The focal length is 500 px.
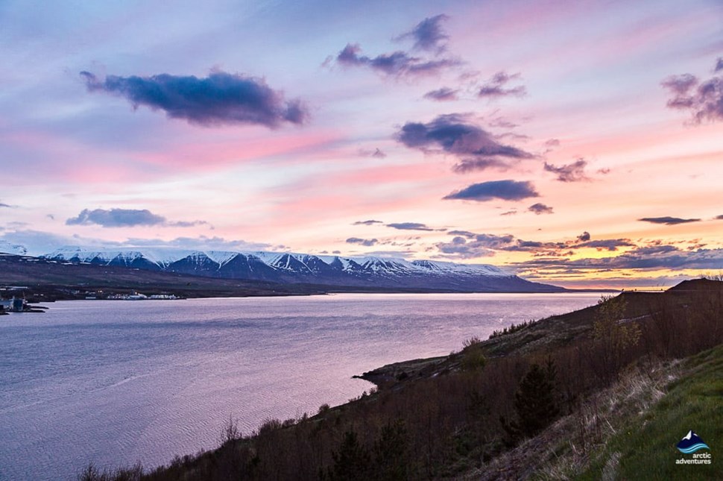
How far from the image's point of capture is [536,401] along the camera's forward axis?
21766 millimetres

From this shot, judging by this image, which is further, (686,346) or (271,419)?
(271,419)

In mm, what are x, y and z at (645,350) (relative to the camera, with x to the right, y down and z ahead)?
(18852, 7283, 33281)

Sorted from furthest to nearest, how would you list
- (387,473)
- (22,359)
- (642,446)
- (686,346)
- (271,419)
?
(22,359)
(271,419)
(686,346)
(387,473)
(642,446)

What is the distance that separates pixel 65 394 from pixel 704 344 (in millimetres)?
53509

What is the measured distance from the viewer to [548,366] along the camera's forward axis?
80.9ft

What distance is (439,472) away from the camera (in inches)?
915

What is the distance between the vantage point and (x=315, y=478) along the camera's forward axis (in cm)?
2553

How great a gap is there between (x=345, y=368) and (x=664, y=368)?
49268 mm

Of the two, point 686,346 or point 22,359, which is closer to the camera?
point 686,346

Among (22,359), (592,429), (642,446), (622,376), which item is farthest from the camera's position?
(22,359)

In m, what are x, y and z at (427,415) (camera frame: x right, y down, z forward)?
(4.41, 11.70, 33.44)

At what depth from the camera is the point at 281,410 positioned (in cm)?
4447

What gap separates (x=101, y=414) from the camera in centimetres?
4288

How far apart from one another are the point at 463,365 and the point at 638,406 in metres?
33.5

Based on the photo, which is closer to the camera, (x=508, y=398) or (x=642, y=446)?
(x=642, y=446)

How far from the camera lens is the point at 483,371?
42438mm

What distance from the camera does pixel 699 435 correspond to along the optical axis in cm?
862

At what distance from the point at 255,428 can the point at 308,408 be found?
7677 mm

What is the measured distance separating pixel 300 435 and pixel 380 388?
2203 centimetres

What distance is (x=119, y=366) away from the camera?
66.9 meters

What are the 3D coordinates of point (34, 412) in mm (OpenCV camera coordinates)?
(-27642, 14499, 42344)

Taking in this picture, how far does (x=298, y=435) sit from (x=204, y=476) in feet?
22.0
